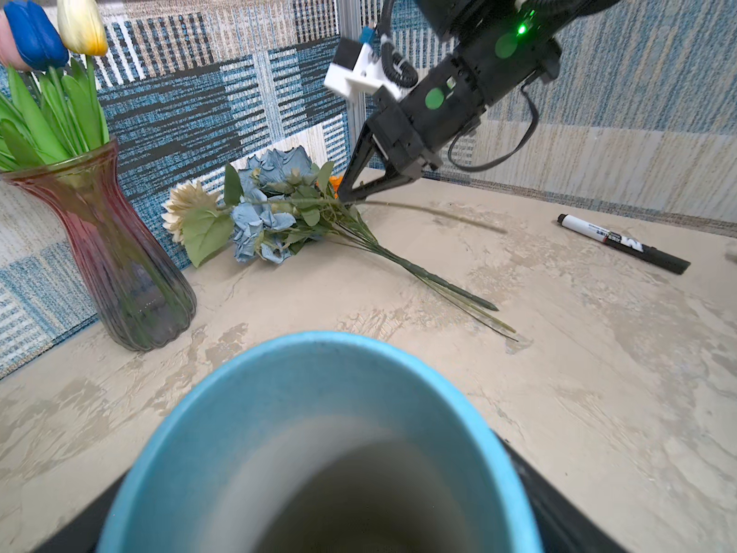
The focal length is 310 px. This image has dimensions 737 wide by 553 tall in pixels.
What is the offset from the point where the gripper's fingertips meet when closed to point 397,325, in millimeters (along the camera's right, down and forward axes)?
(43, 5, 272)

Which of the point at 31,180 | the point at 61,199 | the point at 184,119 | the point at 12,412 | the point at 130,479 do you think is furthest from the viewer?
the point at 184,119

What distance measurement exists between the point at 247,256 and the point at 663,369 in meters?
0.479

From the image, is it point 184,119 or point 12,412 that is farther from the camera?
point 184,119

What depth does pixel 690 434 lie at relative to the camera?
275mm

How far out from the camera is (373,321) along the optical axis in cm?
37.4

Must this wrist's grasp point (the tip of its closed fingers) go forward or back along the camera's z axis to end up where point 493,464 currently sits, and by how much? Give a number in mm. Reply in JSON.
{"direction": "back", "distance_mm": 33}

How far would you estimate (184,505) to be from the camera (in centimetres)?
7.1

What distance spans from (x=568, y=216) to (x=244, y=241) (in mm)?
475

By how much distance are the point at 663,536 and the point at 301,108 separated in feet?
2.320

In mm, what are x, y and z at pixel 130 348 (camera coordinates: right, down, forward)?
(-284, 81, 340)

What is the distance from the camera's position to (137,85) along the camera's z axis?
0.386 m

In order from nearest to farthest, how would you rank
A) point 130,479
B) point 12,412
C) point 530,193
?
point 130,479
point 12,412
point 530,193

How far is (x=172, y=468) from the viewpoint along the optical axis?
0.225 ft

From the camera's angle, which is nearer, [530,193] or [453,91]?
[453,91]

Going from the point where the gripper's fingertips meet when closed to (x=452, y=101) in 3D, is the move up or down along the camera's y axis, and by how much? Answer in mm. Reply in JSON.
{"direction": "up", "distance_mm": 191}

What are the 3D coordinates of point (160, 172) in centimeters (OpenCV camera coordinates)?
(-32.2, -15.1, 44.1)

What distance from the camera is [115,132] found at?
1.252 ft

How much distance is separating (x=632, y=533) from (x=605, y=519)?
14 millimetres

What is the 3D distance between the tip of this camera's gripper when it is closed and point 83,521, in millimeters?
60

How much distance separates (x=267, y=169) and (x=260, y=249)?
0.112 m

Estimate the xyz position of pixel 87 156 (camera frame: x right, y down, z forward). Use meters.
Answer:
(-0.248, -0.099, 0.243)

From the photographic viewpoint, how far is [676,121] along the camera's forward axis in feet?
1.540

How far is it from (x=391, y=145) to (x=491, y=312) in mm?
213

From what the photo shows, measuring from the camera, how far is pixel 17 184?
8.93 inches

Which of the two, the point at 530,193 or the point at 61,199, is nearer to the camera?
the point at 61,199

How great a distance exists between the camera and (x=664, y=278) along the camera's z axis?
16.07 inches
